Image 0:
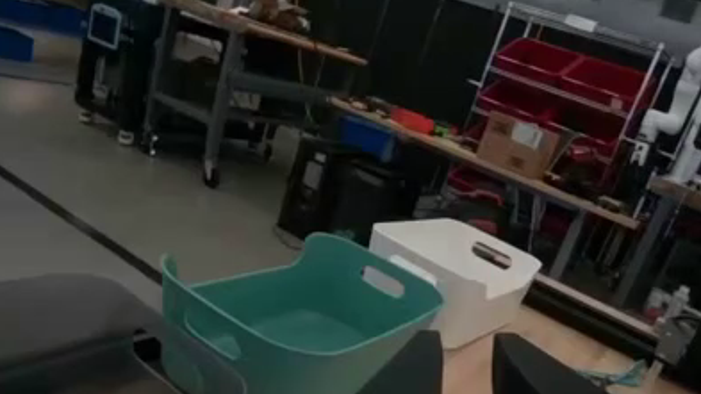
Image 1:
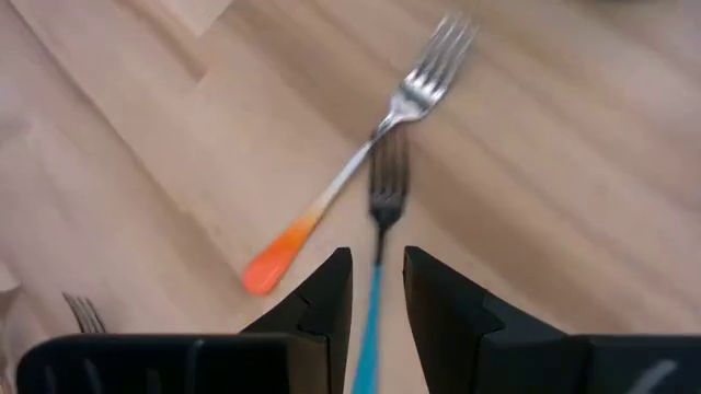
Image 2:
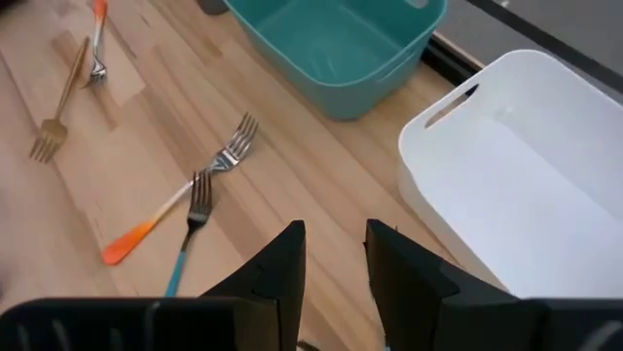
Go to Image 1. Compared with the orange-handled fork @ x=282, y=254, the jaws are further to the right in the image.
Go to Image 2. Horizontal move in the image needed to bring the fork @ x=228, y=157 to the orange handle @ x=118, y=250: left.
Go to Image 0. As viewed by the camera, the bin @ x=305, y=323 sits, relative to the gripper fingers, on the left.
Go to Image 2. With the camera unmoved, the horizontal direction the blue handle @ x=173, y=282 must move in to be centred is right.
